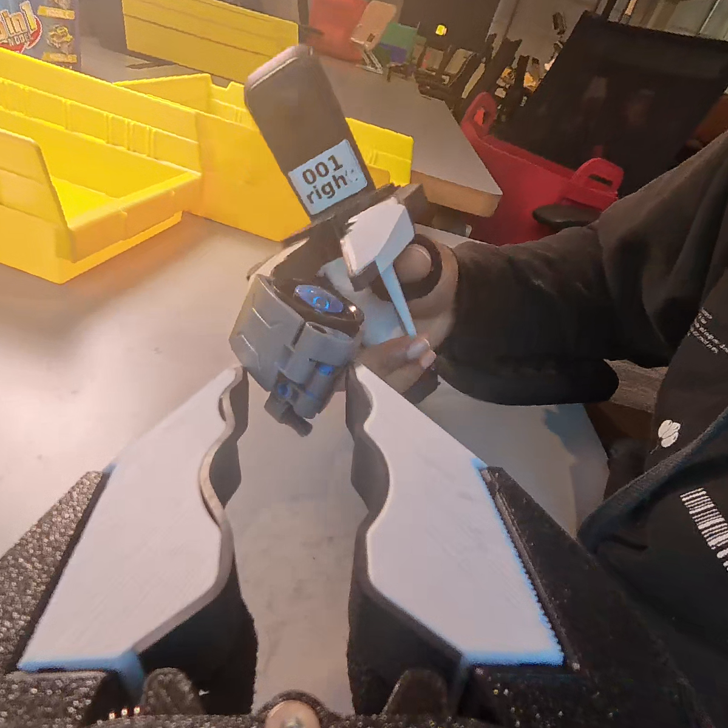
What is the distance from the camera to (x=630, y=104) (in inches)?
49.62

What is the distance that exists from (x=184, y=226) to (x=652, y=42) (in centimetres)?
123.0

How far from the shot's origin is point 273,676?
0.581 ft

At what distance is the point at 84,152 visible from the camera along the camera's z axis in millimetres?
497

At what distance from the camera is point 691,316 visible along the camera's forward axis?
0.356m

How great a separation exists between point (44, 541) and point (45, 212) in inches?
12.80

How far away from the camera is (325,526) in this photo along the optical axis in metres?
0.247

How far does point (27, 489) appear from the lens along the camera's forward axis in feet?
0.686

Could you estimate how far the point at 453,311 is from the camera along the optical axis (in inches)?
14.07

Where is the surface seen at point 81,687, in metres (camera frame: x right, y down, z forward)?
(-0.035, 0.039, 0.051)

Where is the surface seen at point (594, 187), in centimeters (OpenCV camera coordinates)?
(46.7, -35.4, 115.2)

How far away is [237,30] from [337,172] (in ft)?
2.571

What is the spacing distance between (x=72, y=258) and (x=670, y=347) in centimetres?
42.7

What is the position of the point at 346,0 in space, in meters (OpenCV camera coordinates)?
(-0.145, -2.042, 3.089)

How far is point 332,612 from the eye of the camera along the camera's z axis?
0.683 ft

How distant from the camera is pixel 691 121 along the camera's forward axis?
117.3 cm
